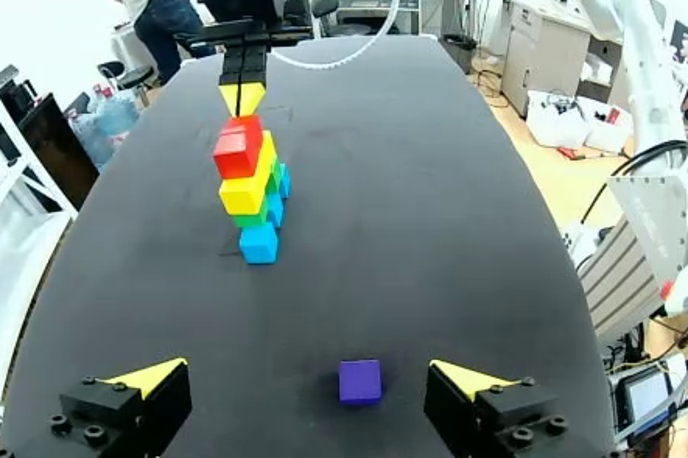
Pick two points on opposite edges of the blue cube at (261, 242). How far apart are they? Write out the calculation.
Real size ≈ 3.7 cm
Opposite edges: (240, 245), (277, 241)
Size in pixels = √((277 − 240)² + (245 − 241)²) = 37 px
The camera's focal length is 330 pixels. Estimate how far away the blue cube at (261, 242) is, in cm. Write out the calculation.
Depth = focal length × real size ÷ size in pixels = 330 × 3.7 ÷ 37 = 33.0 cm
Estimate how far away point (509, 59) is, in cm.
162.6
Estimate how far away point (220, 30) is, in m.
0.286
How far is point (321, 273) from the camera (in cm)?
32.3
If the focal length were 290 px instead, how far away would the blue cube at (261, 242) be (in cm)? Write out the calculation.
Depth = focal length × real size ÷ size in pixels = 290 × 3.7 ÷ 37 = 29.0 cm
